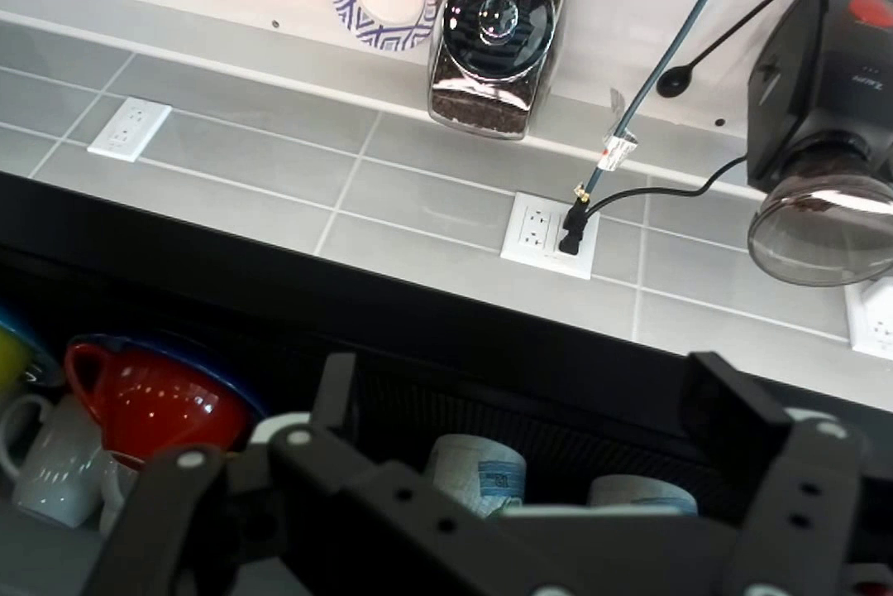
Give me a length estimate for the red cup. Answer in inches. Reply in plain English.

4 in or so.

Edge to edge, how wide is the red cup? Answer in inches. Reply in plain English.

I'd estimate 3 in.

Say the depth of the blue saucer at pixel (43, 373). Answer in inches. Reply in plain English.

About 18 in.

